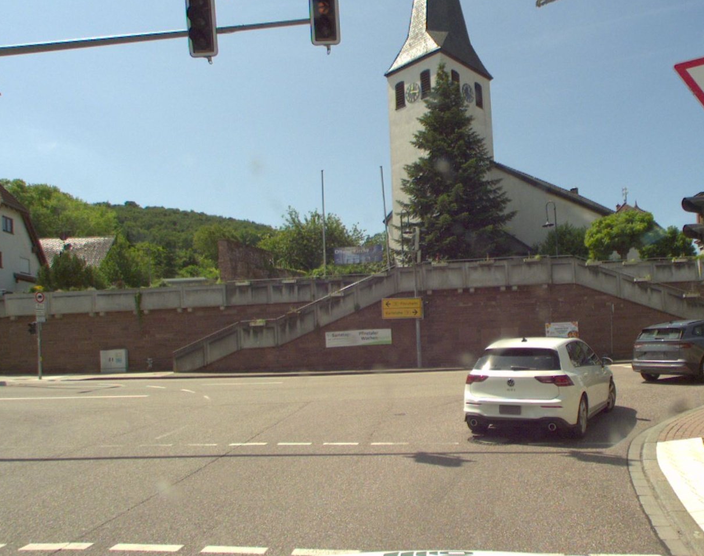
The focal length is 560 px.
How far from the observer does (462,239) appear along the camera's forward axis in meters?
34.5

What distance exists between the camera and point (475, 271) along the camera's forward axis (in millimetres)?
28612

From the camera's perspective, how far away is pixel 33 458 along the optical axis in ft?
26.1

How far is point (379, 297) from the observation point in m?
29.4

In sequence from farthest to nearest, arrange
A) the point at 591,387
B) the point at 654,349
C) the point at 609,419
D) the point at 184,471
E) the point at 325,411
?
1. the point at 654,349
2. the point at 325,411
3. the point at 609,419
4. the point at 591,387
5. the point at 184,471

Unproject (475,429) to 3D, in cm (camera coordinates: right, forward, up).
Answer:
(178, 768, -212)

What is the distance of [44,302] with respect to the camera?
3460cm

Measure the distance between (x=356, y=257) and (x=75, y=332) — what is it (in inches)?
670

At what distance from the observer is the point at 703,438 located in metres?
6.77

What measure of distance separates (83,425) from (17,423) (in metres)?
1.97

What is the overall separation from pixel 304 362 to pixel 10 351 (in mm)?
17667

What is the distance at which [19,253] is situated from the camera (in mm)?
46739

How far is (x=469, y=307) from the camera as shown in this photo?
1145 inches

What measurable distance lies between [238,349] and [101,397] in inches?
523

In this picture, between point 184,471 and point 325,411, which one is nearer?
point 184,471

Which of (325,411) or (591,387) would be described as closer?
(591,387)

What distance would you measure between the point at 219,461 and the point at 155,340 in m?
28.9

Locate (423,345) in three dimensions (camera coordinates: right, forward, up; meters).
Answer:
(3.89, 29.14, -3.53)

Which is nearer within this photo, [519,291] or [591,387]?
[591,387]

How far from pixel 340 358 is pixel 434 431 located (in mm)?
21514

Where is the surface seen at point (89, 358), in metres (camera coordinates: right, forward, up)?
(-14.91, 34.42, -4.77)

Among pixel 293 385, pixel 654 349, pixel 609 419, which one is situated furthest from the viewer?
pixel 293 385

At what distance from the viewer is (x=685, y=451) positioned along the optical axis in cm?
622
